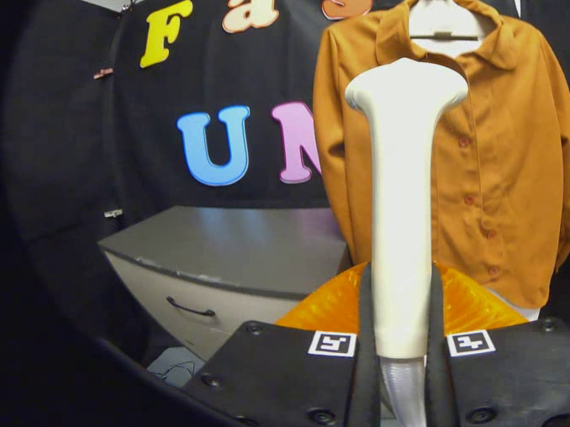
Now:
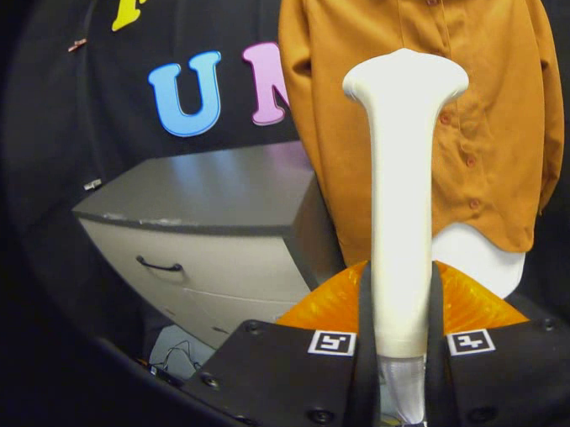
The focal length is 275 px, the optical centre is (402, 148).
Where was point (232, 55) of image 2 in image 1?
[261, 112]
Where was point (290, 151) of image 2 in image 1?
[320, 219]
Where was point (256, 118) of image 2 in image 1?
[284, 176]
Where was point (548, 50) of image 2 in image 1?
[568, 124]
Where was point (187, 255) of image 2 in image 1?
[220, 304]
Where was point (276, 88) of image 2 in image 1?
[304, 149]
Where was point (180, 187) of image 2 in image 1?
[209, 240]
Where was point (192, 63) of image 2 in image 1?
[222, 115]
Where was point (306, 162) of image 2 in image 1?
[336, 232]
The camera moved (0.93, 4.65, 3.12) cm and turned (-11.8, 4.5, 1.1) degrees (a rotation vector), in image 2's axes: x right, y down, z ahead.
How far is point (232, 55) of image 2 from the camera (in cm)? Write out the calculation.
Same point in image 1: (261, 112)
Lens distortion: too large to triangulate
Depth ≈ 75.3 cm
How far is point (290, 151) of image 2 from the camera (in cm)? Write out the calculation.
Same point in image 1: (320, 219)
Lens distortion: too large to triangulate
Depth ≈ 48.2 cm
